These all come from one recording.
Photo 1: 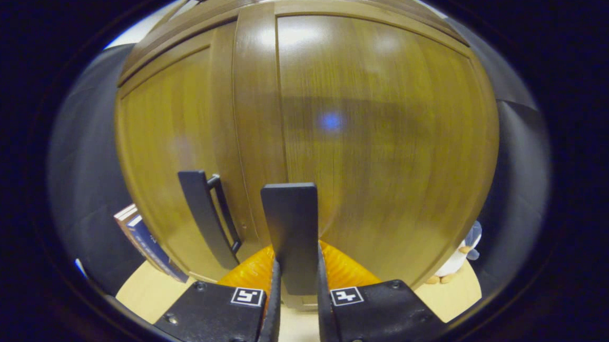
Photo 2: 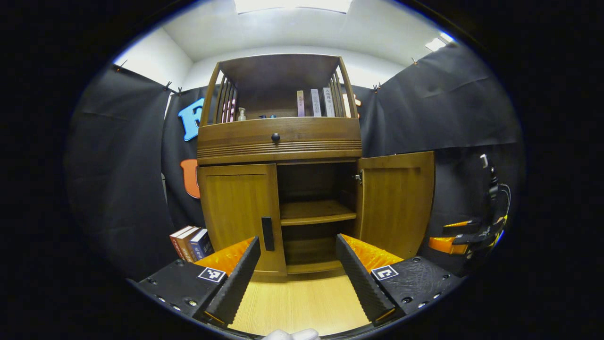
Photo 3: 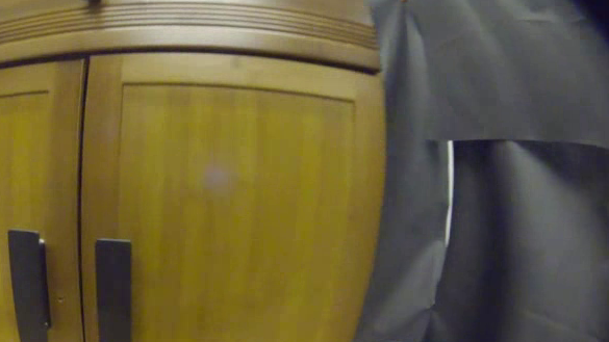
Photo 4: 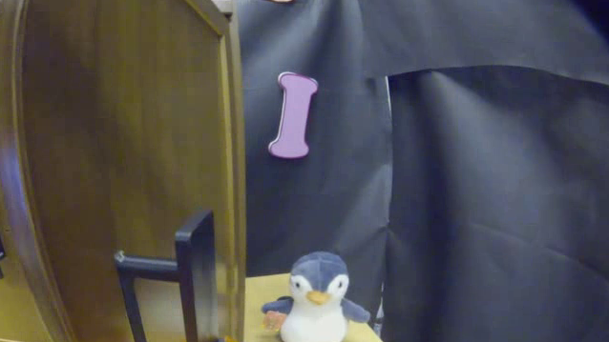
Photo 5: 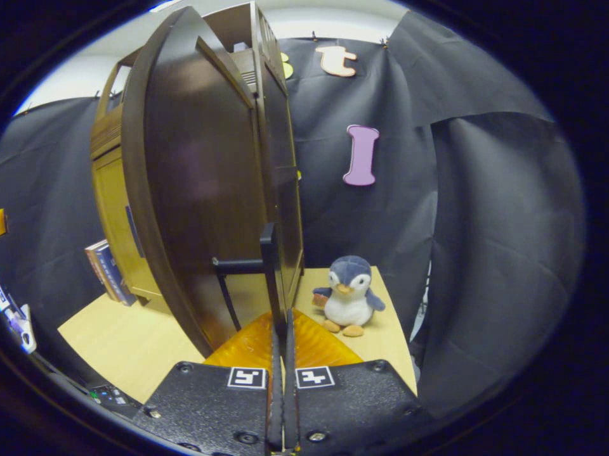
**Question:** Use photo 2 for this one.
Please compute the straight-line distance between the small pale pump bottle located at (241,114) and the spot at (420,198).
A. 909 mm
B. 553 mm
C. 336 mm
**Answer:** A.

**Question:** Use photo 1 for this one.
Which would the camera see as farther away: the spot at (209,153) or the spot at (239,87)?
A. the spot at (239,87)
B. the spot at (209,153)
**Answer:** B.

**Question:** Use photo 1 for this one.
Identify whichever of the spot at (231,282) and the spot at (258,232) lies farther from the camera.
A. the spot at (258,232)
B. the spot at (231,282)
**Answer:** A.

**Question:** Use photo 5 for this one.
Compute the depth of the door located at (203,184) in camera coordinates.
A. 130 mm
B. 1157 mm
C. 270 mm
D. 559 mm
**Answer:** A.

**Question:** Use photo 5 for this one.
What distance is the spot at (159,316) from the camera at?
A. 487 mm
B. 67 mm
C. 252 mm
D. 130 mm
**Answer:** A.

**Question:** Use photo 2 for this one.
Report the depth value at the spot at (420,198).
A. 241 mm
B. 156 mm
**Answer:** A.

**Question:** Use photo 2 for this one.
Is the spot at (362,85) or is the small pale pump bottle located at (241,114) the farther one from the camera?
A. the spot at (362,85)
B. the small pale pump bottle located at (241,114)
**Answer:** A.

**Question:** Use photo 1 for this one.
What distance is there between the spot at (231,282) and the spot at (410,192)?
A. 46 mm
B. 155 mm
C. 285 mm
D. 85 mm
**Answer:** B.

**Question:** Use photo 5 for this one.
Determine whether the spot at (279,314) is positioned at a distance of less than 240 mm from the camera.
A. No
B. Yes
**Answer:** B.

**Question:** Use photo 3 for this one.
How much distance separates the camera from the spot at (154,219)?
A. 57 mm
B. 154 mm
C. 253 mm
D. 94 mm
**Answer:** C.

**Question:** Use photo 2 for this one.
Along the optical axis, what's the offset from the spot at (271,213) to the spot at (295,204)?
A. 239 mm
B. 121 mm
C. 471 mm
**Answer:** A.

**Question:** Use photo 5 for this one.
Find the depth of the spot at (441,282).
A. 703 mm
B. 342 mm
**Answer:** A.

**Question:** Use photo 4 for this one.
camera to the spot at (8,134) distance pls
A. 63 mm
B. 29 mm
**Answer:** A.

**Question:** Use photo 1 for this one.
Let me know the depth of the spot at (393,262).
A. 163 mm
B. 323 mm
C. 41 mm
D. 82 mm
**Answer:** A.

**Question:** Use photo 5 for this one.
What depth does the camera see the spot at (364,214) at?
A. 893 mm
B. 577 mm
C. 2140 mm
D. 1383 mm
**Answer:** A.

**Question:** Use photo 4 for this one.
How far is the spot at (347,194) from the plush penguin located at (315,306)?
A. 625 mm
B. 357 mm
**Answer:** A.

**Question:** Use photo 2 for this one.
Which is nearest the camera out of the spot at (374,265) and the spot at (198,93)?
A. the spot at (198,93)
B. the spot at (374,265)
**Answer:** B.

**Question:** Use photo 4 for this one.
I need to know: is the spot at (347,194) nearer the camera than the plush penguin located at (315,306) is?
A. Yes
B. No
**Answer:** B.

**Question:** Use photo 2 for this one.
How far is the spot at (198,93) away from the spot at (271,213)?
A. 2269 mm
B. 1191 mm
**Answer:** B.

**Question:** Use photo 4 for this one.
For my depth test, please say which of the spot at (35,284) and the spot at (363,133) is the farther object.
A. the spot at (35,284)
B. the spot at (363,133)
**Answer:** B.

